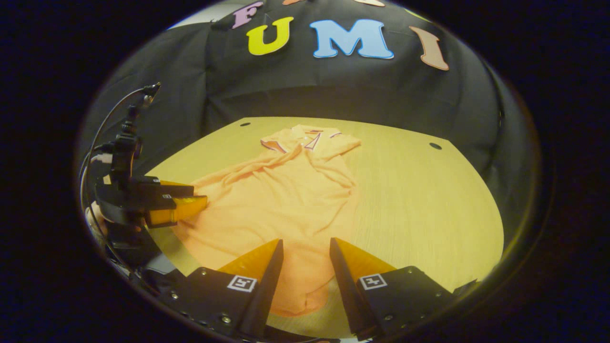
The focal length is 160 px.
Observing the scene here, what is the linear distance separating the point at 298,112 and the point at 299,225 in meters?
0.653

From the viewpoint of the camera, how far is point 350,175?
29.0 cm

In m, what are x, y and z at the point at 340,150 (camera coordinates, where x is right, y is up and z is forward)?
(0.088, 0.071, 0.371)

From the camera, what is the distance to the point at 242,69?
2.017ft

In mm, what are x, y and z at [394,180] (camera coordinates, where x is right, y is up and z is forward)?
(182, -12, 277)

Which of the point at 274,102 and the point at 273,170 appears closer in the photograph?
the point at 273,170

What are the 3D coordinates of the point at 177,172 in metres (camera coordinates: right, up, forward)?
(-0.421, 0.012, 0.368)

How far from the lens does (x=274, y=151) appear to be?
388 millimetres

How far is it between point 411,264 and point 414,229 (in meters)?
0.067

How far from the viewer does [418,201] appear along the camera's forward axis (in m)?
0.224

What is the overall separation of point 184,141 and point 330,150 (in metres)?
1.012

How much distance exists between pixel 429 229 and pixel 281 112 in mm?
796

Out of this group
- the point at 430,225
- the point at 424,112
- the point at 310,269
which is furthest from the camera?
the point at 424,112

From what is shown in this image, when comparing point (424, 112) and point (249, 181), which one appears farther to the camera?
point (424, 112)

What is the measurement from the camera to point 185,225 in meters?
0.199

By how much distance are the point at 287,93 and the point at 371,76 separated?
0.408 meters

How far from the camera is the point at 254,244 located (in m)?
0.184

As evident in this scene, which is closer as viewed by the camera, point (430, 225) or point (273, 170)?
point (430, 225)

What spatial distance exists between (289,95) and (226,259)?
2.469 feet

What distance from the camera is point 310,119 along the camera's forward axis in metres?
0.662

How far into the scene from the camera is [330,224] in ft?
0.687

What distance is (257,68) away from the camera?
1.949 ft

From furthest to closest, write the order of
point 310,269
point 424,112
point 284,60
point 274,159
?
point 284,60 > point 424,112 > point 274,159 > point 310,269
